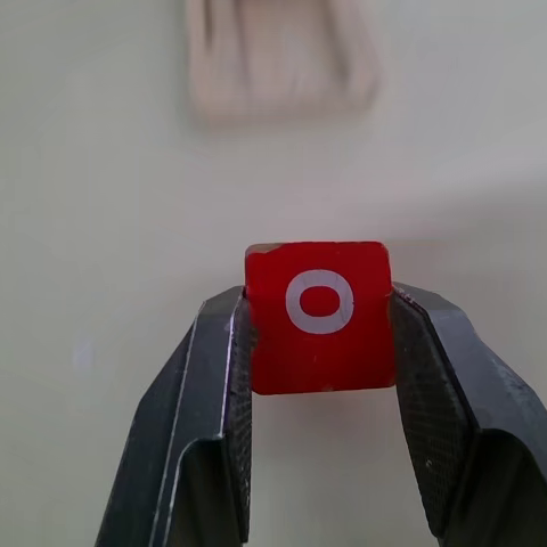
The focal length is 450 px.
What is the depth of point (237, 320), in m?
0.08
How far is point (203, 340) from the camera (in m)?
0.07
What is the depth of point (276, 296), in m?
0.10
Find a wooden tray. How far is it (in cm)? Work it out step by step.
Pixel: (268, 57)
Endpoints: (189, 60), (372, 52)
Apparent size = √((372 - 189)² + (60 - 52)²) = 183 px
Real size ≈ 6.7 cm
Depth = focal length × real size / apparent size = 450 × 6.7 / 183 = 16.5 cm
